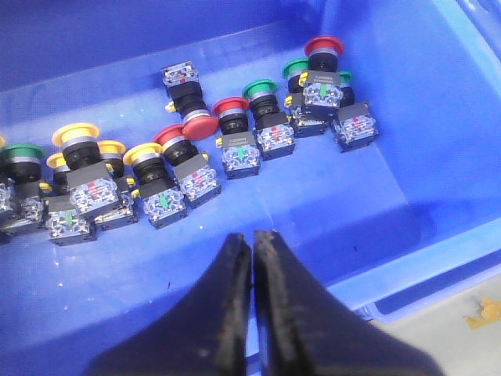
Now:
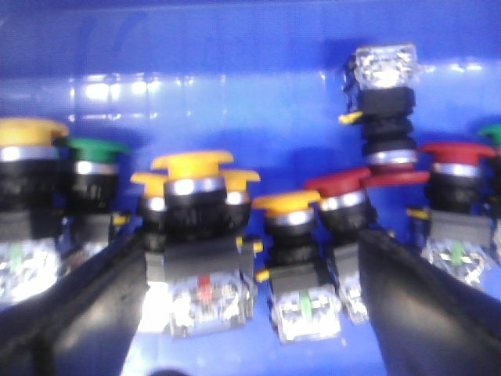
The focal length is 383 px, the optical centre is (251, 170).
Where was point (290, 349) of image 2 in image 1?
[169, 240]
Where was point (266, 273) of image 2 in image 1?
[137, 191]
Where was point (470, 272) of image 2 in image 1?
[249, 160]
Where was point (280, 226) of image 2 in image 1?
[139, 163]
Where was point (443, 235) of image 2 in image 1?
[230, 146]
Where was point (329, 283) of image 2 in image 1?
[174, 186]
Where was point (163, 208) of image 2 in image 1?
[66, 168]
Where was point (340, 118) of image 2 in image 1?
[166, 107]
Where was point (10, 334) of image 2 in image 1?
on the gripper
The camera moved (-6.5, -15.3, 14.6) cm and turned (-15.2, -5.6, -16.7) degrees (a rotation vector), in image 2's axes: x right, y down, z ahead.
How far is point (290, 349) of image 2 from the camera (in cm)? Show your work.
Same point in image 1: (169, 240)
Lens distortion: small
Without the rotation = (169, 240) rotated by (15.2, 5.6, 16.7) degrees = (206, 118)
Shift in y = 118 - 349 = -231 px
Pixels from centre = 118 - 170 = -52 px
Depth = (focal length * move down - pixels from centre * move ahead) / shift = (383 * (-15.3) - (-52) * 14.6) / (-231) = (-5859.9 - (-759.2)) / (-231) = -5100.7 / (-231) = 22.1 cm
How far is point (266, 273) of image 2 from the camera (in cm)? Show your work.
Same point in image 1: (137, 191)
Lens distortion: small
Without the rotation = (137, 191) rotated by (15.2, 5.6, 16.7) degrees = (187, 61)
Shift in y = 61 - 273 = -212 px
Pixels from centre = 61 - 170 = -109 px
Depth = (focal length * move down - pixels from centre * move ahead) / shift = (383 * (-15.3) - (-109) * 14.6) / (-212) = (-5859.9 - (-1591.4)) / (-212) = -4268.5 / (-212) = 20.1 cm
